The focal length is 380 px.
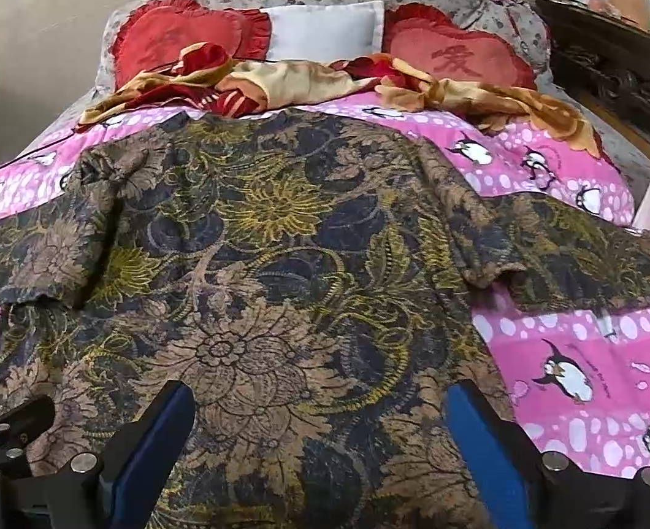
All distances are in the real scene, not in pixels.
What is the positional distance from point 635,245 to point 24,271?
0.633 meters

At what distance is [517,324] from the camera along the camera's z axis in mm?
267

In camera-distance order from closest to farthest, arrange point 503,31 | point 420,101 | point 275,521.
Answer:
point 275,521 < point 420,101 < point 503,31

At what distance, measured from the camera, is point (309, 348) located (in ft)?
0.799

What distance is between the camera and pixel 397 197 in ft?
1.059

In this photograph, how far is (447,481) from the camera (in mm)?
174

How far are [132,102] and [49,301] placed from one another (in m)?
0.308

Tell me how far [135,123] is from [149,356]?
33.9 cm

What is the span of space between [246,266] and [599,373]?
0.989 ft

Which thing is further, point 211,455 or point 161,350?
point 161,350

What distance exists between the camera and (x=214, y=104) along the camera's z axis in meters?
0.449

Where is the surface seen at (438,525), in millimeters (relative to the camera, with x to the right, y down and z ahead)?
(60, 135, 155)

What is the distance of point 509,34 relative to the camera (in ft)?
2.751

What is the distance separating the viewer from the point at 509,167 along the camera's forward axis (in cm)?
37.3

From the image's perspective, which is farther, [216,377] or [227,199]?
[227,199]

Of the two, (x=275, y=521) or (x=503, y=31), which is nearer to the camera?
(x=275, y=521)

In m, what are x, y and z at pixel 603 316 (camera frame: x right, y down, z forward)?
(0.250, 0.043, 0.268)

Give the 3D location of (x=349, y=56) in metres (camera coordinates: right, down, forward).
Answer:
(0.059, -0.489, 0.787)

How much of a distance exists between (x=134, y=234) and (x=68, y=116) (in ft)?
2.407

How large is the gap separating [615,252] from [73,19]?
1.627 metres

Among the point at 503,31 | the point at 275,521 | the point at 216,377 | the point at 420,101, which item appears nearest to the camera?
the point at 275,521

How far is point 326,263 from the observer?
292 millimetres

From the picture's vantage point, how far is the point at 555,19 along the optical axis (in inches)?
35.64
